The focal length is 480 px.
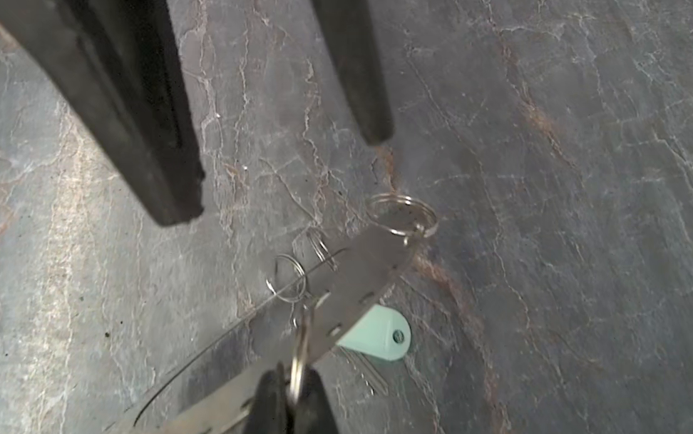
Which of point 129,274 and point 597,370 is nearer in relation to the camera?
point 129,274

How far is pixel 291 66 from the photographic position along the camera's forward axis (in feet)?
0.925

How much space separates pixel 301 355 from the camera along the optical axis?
0.101 metres

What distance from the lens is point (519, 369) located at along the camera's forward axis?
26.6cm

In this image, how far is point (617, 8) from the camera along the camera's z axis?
33.7cm

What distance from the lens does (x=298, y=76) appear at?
281 millimetres

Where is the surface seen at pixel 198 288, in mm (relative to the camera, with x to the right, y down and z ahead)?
(-75, 32, 244)

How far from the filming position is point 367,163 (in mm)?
276

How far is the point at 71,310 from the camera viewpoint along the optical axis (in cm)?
23.0

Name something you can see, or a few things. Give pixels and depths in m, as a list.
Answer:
- table (629, 157): 0.309 m

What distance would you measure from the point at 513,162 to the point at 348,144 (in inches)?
3.82

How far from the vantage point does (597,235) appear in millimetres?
292

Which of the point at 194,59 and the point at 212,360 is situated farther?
the point at 194,59

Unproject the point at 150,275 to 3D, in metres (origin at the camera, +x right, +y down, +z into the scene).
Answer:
(-0.100, 0.027, 0.240)

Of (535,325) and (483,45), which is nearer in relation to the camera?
(535,325)

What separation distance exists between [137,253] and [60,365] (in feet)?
0.187

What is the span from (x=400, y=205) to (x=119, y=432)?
0.168 metres
